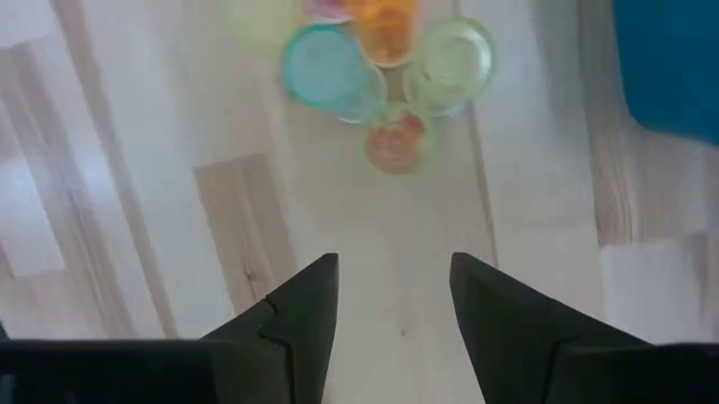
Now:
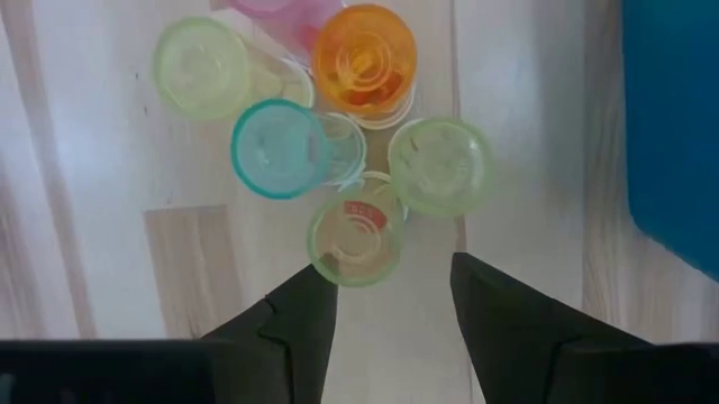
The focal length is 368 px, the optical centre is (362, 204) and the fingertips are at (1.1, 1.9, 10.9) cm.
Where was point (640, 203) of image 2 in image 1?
[638, 101]
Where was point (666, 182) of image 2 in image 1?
[658, 69]
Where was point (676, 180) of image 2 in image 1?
[666, 63]
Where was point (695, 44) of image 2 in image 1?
out of view
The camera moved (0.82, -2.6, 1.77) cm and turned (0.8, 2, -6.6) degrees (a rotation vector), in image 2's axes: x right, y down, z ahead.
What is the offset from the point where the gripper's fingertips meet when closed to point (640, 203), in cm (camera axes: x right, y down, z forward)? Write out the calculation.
Match in image 1: (638, 101)
Lens distortion: small
With the camera's turn undone = (638, 101) rotated by (-0.8, -2, 6.6) degrees = (627, 140)
Parallax in y = 140 - 203 = -63 px
Pixels from centre = 140 - 204 = -64 px
Depth = (focal length × move down - pixels from centre × move ahead) / parallax = (368 × (-2.6) - (-64) × 1.77) / (-63) = (-956.8 - (-113.28)) / (-63) = -843.52 / (-63) = 13.4 cm
Right of the camera ≈ 10.3 cm
Down from the camera ≈ 0.0 cm
Offset = (right, down, depth) - fingertips = (10.3, 0.0, 13.4) - (1.1, 1.9, 10.9) = (9.2, -1.9, 2.5) cm
If I closed now, would that point be between the fingertips? no
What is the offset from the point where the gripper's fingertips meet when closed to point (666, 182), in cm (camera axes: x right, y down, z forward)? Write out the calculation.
Match in image 1: (658, 69)
Lens distortion: small
With the camera's turn undone = (658, 69) rotated by (-0.8, -2, 6.6) degrees = (649, 111)
Parallax in y = 111 - 182 = -71 px
Pixels from centre = 111 - 204 = -93 px
Depth = (focal length × move down - pixels from centre × move ahead) / parallax = (368 × (-2.6) - (-93) × 1.77) / (-71) = (-956.8 - (-164.61)) / (-71) = -792.19 / (-71) = 11.2 cm
Right of the camera ≈ 9.4 cm
Down from the camera ≈ -0.7 cm
Offset = (right, down, depth) - fingertips = (9.4, -0.7, 11.2) - (1.1, 1.9, 10.9) = (8.3, -2.6, 0.3) cm
If I closed now, would that point be between the fingertips? no
